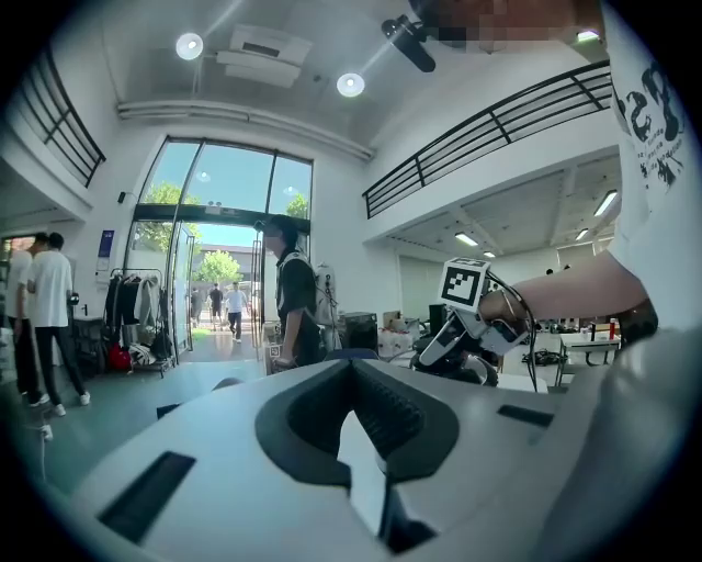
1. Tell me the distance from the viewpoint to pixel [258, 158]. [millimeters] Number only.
3264
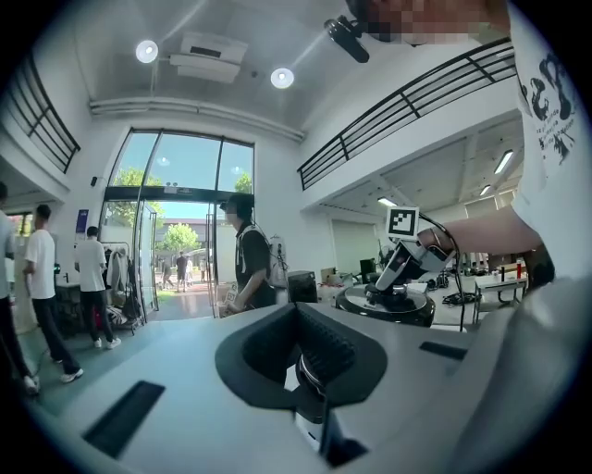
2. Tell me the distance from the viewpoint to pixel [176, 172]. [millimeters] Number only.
2734
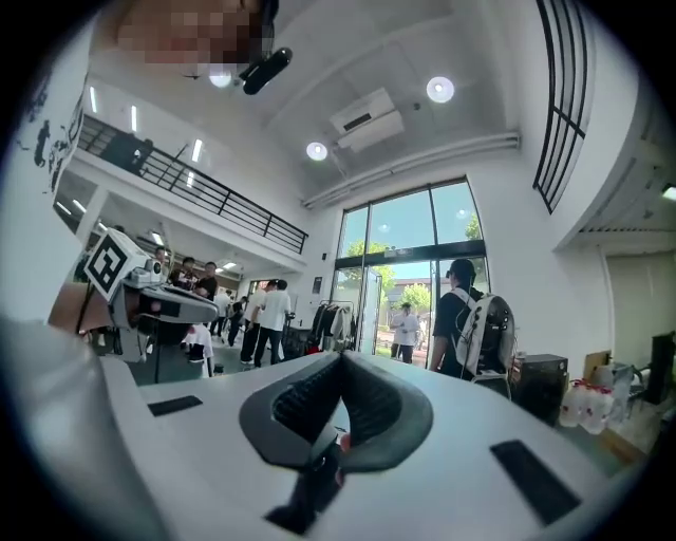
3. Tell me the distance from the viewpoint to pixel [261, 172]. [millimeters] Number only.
4467
